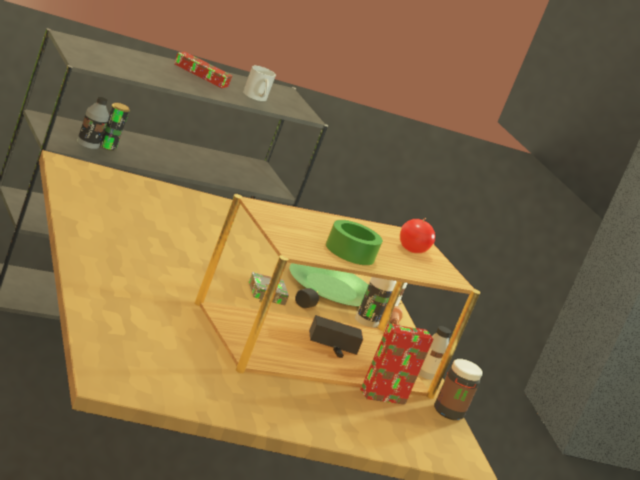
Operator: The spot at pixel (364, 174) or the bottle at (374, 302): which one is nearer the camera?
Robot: The bottle at (374, 302).
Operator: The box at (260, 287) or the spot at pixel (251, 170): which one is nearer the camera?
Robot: The box at (260, 287).
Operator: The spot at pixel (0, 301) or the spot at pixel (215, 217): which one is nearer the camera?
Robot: The spot at pixel (215, 217).
